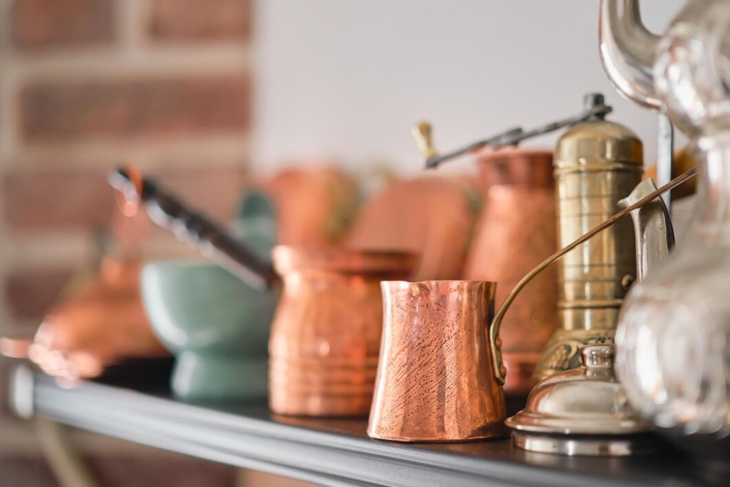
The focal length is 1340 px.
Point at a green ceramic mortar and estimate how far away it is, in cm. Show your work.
Position in the image: (214, 316)
Opposite edges: (204, 399), (249, 192)
Span in pixels = √((249 - 204)² + (399 - 192)²) = 212 px
Real span ≈ 16.2 cm
Depth = focal length · real span / span in pixels = 1340 · 16.2 / 212 = 102.4 cm
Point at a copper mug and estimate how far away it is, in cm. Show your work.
Position in the image: (328, 329)
Opposite edges: (306, 415), (348, 249)
Span in pixels = √((348 - 306)² + (415 - 249)²) = 171 px
Real span ≈ 11.4 cm
Depth = focal length · real span / span in pixels = 1340 · 11.4 / 171 = 89.3 cm
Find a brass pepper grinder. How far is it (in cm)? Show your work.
Position in the image: (604, 255)
Opposite edges: (576, 367), (602, 95)
Span in pixels = √((602 - 576)² + (367 - 95)²) = 273 px
Real span ≈ 16.2 cm
Depth = focal length · real span / span in pixels = 1340 · 16.2 / 273 = 79.5 cm
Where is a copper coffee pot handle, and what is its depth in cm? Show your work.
Position in the image: (554, 257)
Opposite edges: (489, 341), (695, 167)
Span in pixels = √((695 - 489)² + (341 - 167)²) = 270 px
Real span ≈ 15.2 cm
Depth = focal length · real span / span in pixels = 1340 · 15.2 / 270 = 75.4 cm
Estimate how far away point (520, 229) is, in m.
0.88
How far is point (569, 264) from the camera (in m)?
0.80
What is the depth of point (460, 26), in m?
1.09
